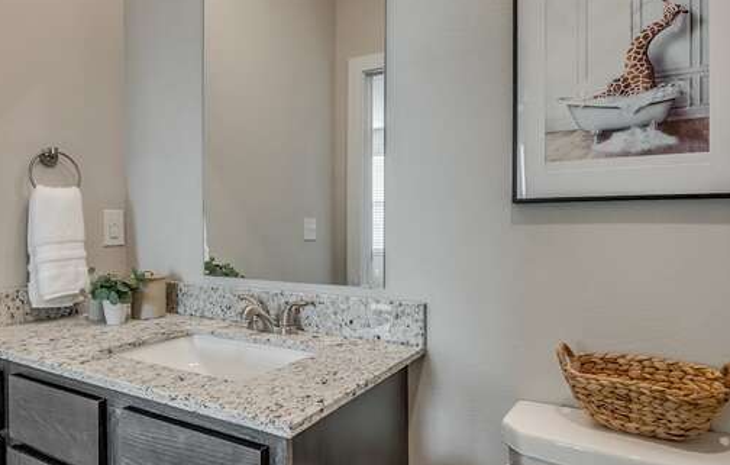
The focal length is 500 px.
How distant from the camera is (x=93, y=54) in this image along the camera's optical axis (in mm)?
1651

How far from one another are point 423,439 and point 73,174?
1364mm

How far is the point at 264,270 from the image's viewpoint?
4.82 ft

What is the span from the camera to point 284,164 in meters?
1.45

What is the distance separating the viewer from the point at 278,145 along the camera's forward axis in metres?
1.46

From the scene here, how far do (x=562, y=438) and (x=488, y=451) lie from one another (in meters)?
0.27

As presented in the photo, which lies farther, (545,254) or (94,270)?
(94,270)

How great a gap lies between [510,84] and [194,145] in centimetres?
99

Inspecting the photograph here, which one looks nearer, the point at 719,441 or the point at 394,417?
the point at 719,441

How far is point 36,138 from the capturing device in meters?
1.49

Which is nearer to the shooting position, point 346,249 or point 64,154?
point 346,249

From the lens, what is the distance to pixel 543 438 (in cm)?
93

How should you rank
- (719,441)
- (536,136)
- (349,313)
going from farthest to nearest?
(349,313), (536,136), (719,441)

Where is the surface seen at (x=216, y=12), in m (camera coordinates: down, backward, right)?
(-0.69, -1.55, -0.47)

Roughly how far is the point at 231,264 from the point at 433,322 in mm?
679

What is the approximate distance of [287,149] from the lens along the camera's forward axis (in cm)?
144

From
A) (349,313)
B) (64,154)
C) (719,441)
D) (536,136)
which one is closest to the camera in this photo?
(719,441)

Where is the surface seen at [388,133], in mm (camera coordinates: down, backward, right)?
(-246, -1271, 57)

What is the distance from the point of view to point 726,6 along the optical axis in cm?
95

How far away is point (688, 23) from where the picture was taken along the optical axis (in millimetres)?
975

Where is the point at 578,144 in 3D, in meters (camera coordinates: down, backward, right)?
(-0.18, -1.07, 0.43)

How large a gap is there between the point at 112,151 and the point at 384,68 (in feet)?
3.44

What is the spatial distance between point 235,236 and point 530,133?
900 millimetres
